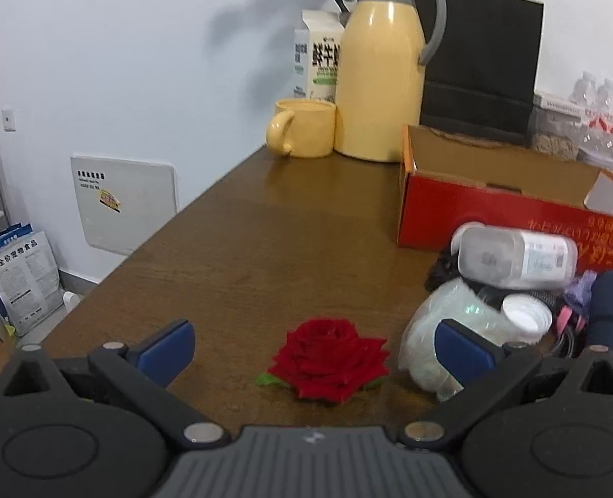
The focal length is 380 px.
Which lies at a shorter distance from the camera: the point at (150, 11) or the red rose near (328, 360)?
It looks like the red rose near (328, 360) is nearer.
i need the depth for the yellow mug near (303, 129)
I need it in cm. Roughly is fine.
53cm from the camera.
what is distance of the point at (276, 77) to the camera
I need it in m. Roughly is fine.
Maybe 0.78m.
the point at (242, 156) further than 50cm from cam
Yes
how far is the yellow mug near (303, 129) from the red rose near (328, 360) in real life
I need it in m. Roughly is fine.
The distance is about 0.42m.
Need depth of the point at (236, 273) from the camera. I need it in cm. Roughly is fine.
Approximately 30cm.
